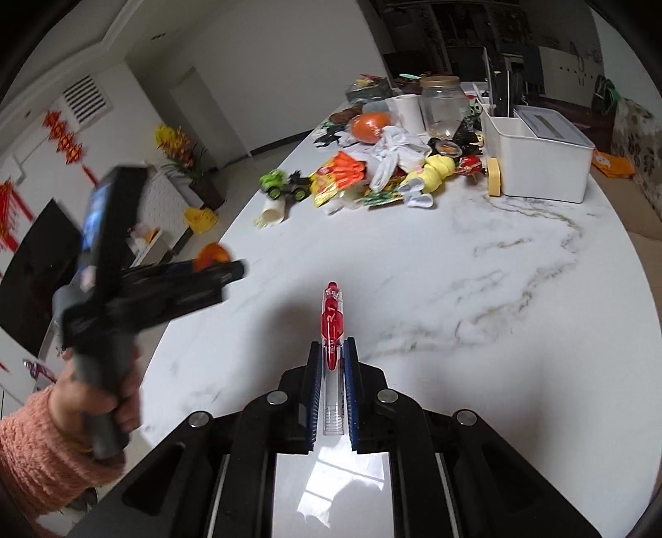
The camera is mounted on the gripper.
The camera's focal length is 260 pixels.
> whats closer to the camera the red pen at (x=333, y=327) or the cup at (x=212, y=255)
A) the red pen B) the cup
A)
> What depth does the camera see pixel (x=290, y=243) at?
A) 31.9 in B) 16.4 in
B)
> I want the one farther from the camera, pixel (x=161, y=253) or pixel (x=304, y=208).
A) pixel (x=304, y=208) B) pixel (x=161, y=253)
B)
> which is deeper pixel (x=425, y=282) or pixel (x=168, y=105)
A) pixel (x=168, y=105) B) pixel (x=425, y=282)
A)
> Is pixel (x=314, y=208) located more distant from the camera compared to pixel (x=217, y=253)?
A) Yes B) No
A)
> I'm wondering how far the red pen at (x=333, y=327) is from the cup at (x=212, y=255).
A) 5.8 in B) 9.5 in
A)
